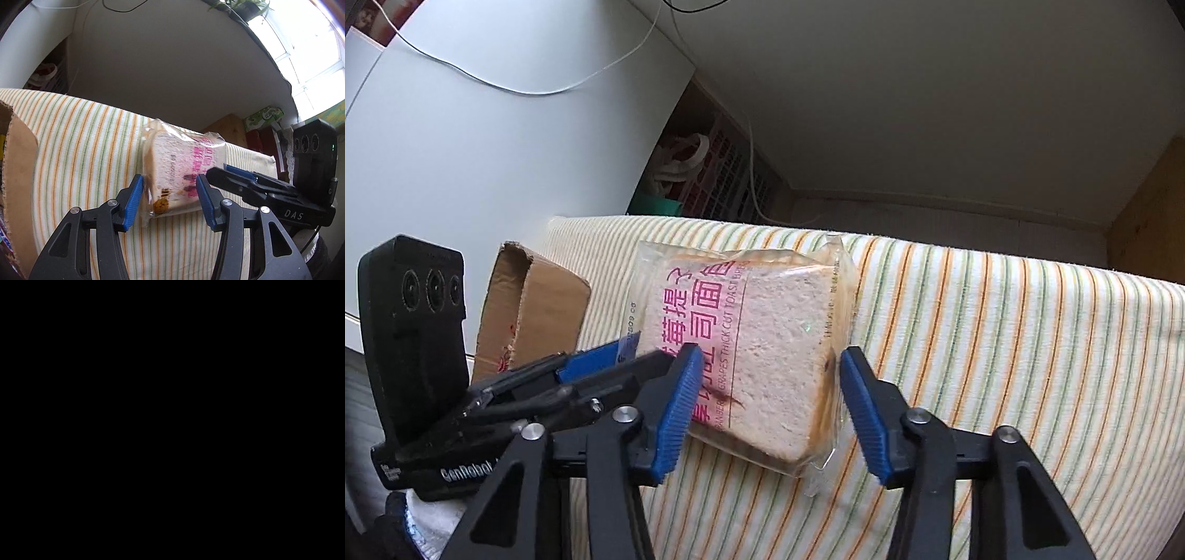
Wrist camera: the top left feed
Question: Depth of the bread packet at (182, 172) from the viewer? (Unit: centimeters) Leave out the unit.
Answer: 11.6

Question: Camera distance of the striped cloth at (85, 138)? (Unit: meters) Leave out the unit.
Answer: 0.118

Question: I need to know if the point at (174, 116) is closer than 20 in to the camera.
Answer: No

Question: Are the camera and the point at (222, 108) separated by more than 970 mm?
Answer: No

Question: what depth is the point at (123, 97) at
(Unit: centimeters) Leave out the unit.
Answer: 64.6

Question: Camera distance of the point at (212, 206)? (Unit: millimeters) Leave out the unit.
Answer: 70

